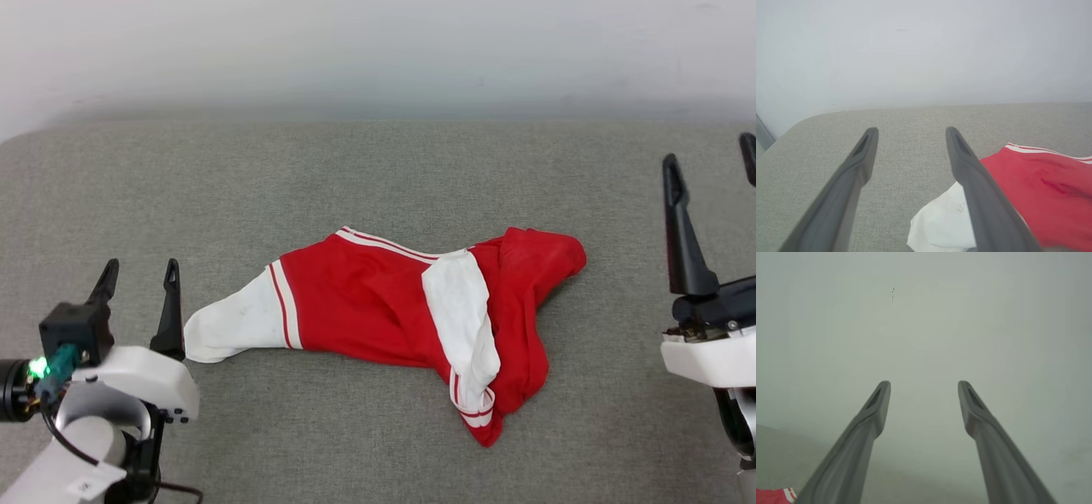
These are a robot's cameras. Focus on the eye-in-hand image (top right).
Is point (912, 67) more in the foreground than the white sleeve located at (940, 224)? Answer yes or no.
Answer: No
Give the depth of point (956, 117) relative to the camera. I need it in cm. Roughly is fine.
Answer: About 38 cm
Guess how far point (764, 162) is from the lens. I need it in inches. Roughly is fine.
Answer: About 12 in
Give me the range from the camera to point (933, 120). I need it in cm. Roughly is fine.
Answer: About 38 cm
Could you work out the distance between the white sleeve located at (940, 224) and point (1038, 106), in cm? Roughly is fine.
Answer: About 37 cm
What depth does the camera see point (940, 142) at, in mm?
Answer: About 313 mm
